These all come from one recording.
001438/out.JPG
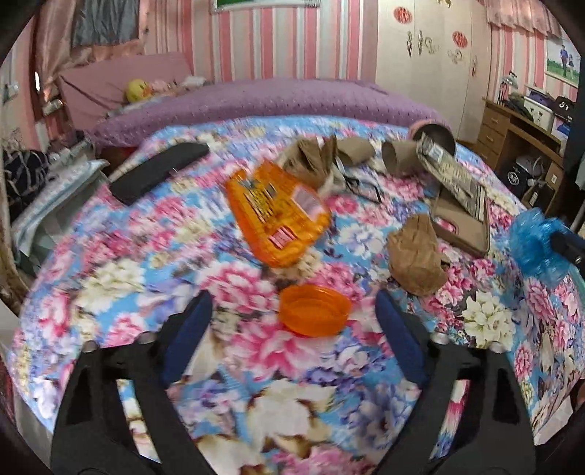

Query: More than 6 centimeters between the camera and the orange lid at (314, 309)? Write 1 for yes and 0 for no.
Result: 1
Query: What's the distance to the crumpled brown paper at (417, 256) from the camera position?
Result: 12.7 centimeters
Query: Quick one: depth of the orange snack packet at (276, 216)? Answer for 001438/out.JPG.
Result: 17.0 centimeters
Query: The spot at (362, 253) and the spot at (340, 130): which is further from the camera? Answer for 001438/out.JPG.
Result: the spot at (340, 130)
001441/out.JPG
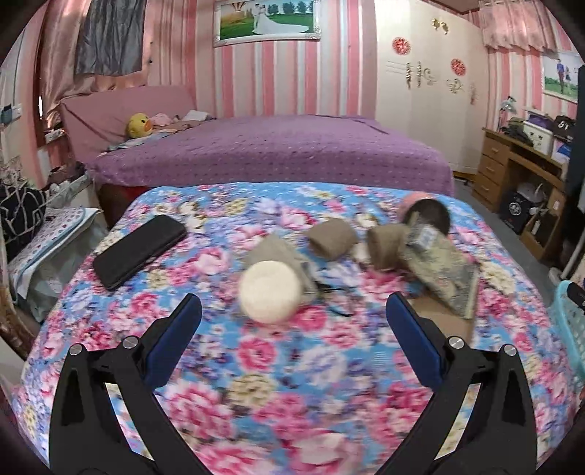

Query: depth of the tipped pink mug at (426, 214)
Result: 26.3 centimeters
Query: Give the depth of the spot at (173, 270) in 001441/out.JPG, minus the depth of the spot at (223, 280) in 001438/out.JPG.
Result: 9.5 centimeters
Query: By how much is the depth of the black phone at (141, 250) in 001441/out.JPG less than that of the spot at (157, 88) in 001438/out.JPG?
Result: 120.2 centimeters
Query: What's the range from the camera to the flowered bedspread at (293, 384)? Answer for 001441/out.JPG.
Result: 14.7 centimeters
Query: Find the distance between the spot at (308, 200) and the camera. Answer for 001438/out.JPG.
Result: 15.2 centimeters
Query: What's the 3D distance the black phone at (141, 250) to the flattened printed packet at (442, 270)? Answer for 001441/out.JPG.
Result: 38.2 centimeters
